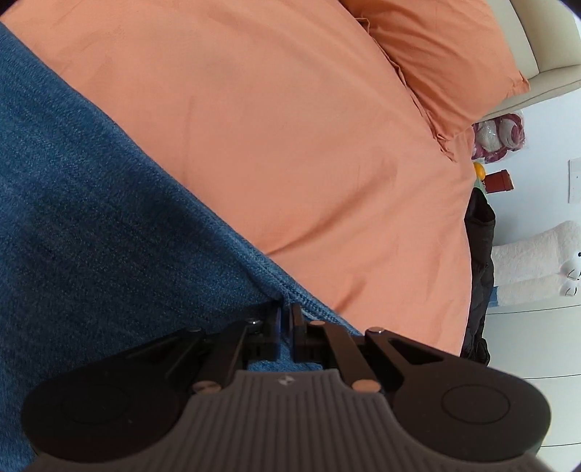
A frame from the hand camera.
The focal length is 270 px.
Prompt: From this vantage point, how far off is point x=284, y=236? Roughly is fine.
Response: Around 17 cm.

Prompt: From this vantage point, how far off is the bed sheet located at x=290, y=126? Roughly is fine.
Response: Around 19 cm.

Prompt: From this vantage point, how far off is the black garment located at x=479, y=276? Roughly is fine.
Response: Around 53 cm.

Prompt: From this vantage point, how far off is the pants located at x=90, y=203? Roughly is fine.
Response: Around 9 cm.

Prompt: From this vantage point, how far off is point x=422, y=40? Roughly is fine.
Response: Around 34 cm.

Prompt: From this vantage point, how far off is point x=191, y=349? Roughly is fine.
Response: Around 7 cm.

